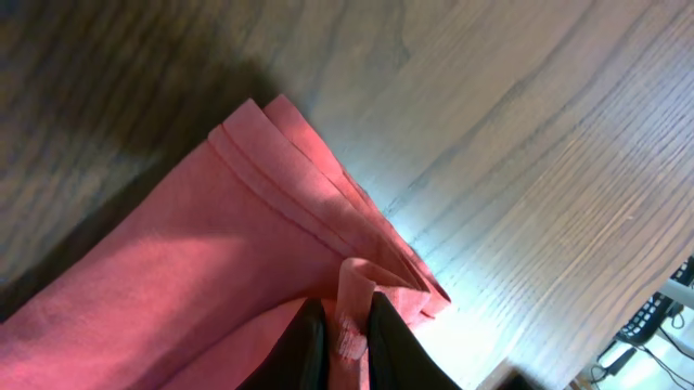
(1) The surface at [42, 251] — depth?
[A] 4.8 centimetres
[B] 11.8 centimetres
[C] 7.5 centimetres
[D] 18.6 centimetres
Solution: B
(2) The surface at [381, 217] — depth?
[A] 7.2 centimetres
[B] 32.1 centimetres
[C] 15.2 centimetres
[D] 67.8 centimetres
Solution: C
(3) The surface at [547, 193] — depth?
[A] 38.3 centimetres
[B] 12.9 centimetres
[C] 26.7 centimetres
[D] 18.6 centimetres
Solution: D
